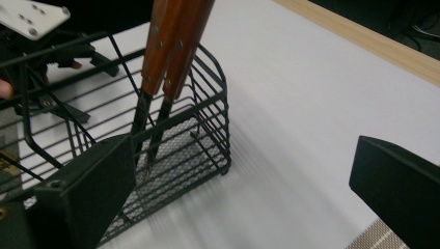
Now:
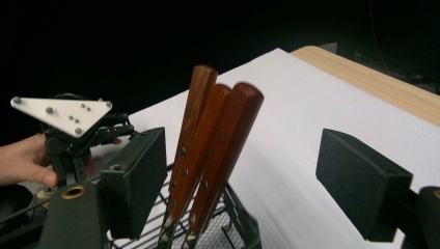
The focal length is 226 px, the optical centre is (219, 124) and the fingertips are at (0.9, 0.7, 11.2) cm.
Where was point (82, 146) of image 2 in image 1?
[38, 59]
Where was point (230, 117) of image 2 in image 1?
out of view
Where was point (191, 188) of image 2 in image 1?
[165, 59]
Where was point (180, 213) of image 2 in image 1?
[153, 89]
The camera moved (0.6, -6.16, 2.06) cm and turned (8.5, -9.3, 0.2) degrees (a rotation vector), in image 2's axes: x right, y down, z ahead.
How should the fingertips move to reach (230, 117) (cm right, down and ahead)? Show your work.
Same point in image 1: out of view, so can't triangulate
Depth by eye ≈ 11.4 cm
Right of the camera = (x − centre x) × depth / focal length = (230 − 219) × 11.4 / 226 = 0.6 cm
Down from the camera = (y − centre y) × depth / focal length = (117 − 124) × 11.4 / 226 = -0.4 cm
Offset = (right, down, depth) − fingertips = (0.6, -0.4, 11.4) − (0.9, 0.7, 11.2) = (-0.3, -1.1, 0.2) cm
Between the fingers? yes
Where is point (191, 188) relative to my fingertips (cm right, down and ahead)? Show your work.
Same point in image 1: (165, 59)
Lens distortion: small
With the camera's turn undone = (165, 59) rotated by (-8.5, 9.3, -0.2) degrees = (204, 95)
Disparity in y = 95 − 188 = -93 px
Pixels from centre = 95 − 124 = -29 px
Depth = (focal length × move down − pixels from centre × move ahead) / disparity = (226 × (-6.16) − (-29) × 2.06) / (-93) = (-1392.16 − (-59.74)) / (-93) = -1332.42 / (-93) = 14.3 cm
Right of the camera = (x − centre x) × depth / focal length = (191 − 219) × 14.3 / 226 = -1.8 cm
Down from the camera = (y − centre y) × depth / focal length = (188 − 124) × 14.3 / 226 = 4.0 cm
Offset = (right, down, depth) − fingertips = (-1.8, 4.0, 14.3) − (0.9, 0.7, 11.2) = (-2.7, 3.3, 3.1) cm
Between the fingers? no
